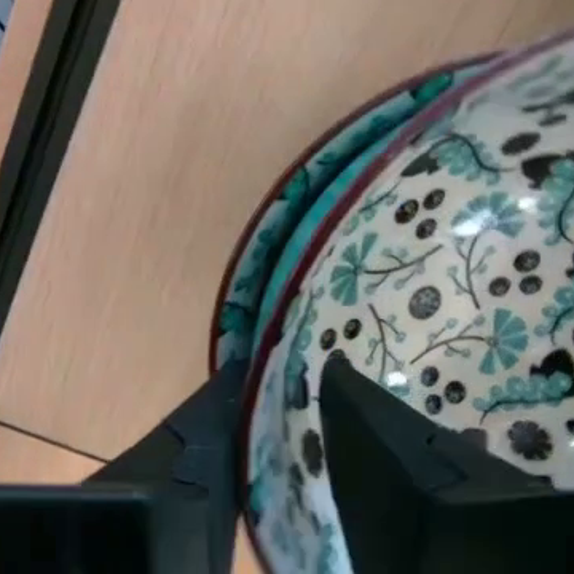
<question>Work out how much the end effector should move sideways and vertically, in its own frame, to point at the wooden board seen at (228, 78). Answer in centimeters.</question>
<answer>1.3 left; 6.3 up</answer>
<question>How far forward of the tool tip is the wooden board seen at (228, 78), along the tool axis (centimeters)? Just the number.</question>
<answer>6.8</answer>
